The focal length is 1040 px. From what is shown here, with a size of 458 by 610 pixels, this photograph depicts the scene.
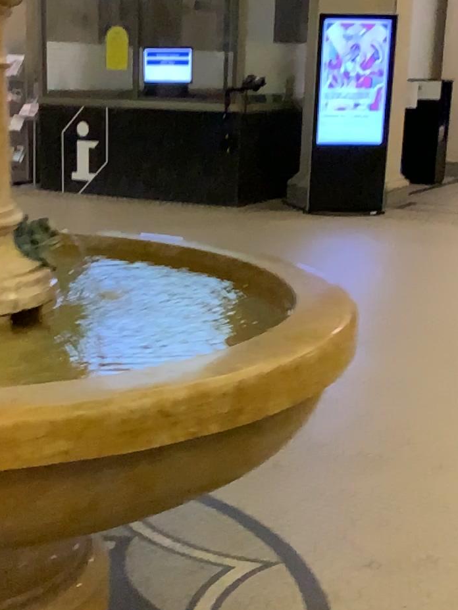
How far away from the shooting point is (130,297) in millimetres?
2434

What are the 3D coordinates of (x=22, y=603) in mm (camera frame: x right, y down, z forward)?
(-441, 638, 2194)

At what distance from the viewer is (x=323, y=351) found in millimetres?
1830

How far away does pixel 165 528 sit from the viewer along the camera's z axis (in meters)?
2.89

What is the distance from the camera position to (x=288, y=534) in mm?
2924

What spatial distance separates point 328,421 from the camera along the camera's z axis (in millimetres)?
3864

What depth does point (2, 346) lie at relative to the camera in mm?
2132

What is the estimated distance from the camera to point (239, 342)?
1.81 metres

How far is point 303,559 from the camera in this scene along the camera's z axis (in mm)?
2779

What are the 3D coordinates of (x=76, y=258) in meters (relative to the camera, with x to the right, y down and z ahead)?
(-0.37, -0.11, 2.53)

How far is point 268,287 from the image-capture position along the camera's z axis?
8.42 ft
